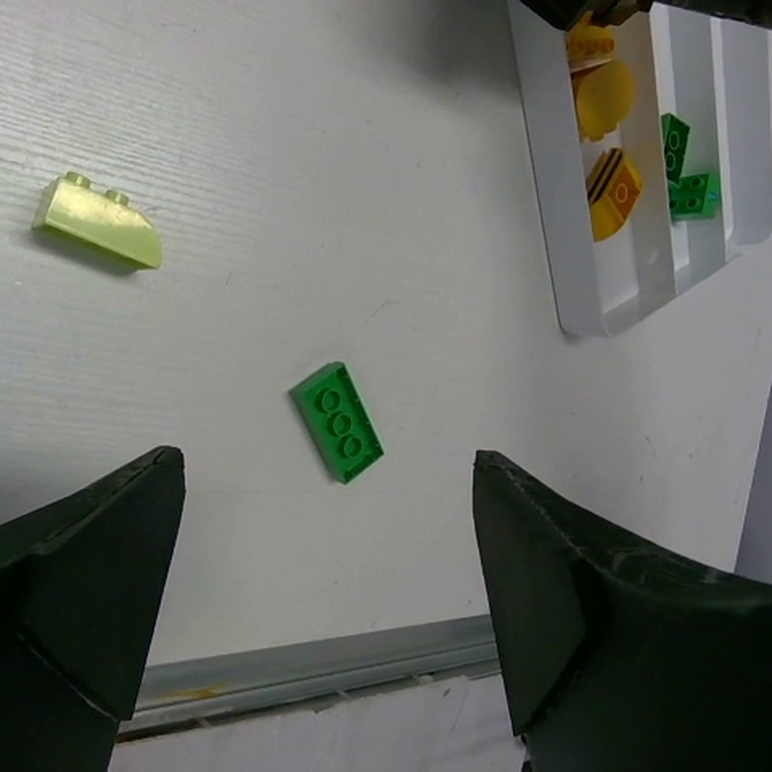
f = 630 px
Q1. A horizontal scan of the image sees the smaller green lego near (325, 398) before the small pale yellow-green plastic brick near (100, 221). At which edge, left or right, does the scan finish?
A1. Left.

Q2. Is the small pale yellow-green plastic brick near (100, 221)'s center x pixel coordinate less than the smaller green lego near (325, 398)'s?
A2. Yes.

